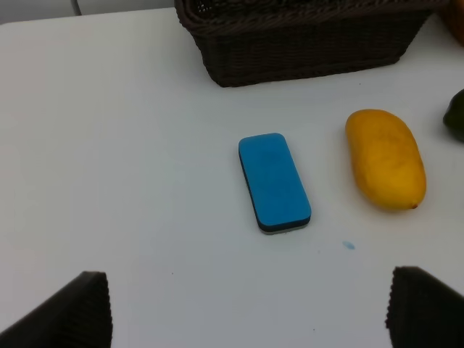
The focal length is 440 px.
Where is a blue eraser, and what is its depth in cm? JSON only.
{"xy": [274, 183], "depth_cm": 41.6}
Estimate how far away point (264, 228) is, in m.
0.395
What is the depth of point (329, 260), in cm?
38.4
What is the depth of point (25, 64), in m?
0.558
